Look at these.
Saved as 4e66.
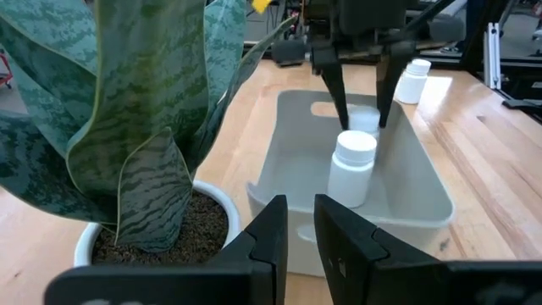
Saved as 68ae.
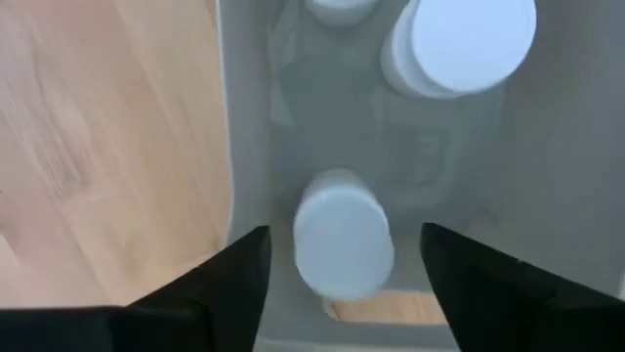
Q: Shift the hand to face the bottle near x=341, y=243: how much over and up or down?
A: 0.1cm to the left and 0.2cm down, roughly.
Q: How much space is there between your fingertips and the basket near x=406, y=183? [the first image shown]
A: Looks like 18.0cm.
